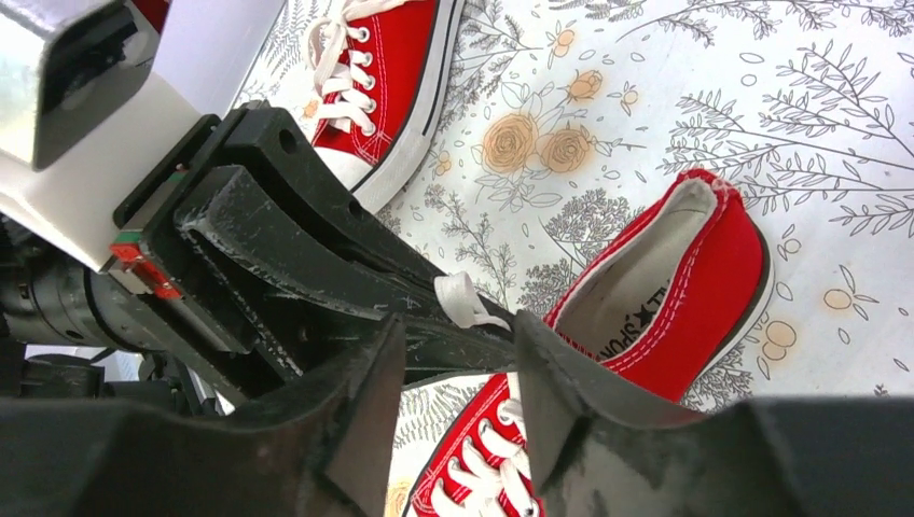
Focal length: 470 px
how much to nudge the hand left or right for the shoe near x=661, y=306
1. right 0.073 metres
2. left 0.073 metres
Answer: 1.
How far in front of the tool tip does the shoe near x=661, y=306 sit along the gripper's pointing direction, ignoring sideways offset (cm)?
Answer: 1.4 centimetres
